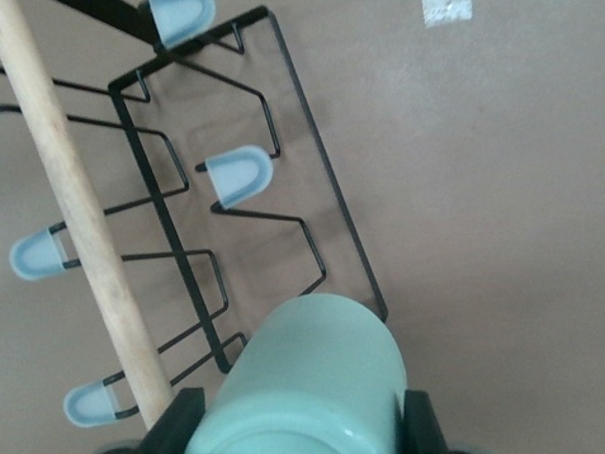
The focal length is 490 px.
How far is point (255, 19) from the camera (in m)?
0.332
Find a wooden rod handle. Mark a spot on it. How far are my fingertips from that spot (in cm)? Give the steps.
Where the fingertips would meet: pixel (307, 412), depth ≈ 16.4 cm
Wooden rod handle: pixel (52, 129), depth ≈ 17.5 cm
Forward = object depth − fingertip depth = 17.5 − 16.4 = 1.1 cm
Right of the fingertips ≈ -9.2 cm
Down from the fingertips ≈ -9.7 cm
Distance = √(forward² + right² + down²) = √(1.1² + (-9.2)² + (-9.7)²) = 13.4 cm
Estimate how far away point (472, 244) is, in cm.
32.5
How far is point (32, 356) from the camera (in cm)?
40.7
